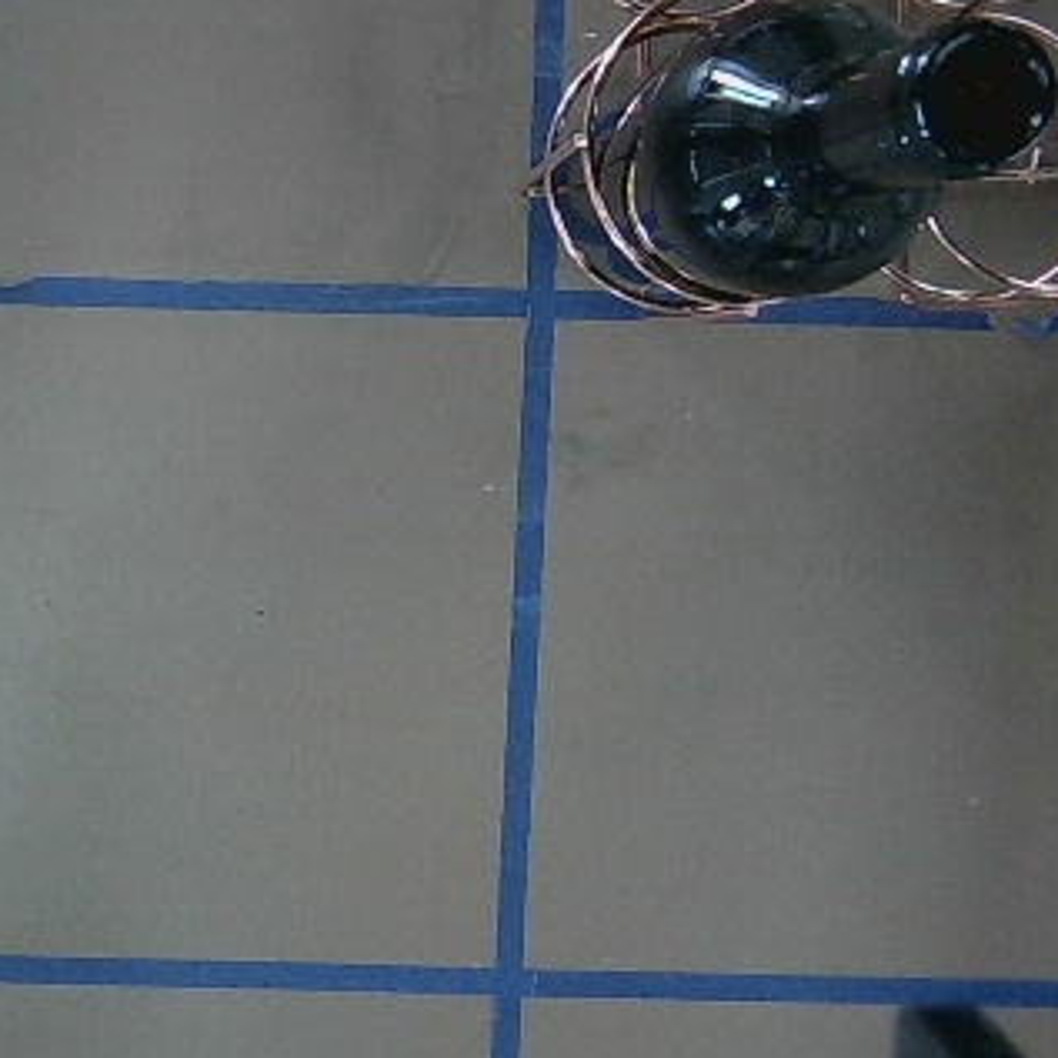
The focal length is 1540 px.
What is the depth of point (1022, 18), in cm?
52.0
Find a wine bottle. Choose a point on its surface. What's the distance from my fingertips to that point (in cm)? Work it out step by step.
Where the fingertips would meet: at (414, 1047), depth: about 16.0 cm
Wine bottle: at (799, 141), depth: about 33.8 cm
Forward = object depth - fingertip depth = 33.8 - 16.0 = 17.8 cm
Right of the fingertips: about 9.6 cm
Down from the fingertips: about -13.1 cm
Straight-line distance = sqrt(forward^2 + right^2 + down^2) = sqrt(17.8^2 + 9.6^2 + (-13.1)^2) = 24.1 cm
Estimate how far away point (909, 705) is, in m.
0.54
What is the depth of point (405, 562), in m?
0.53
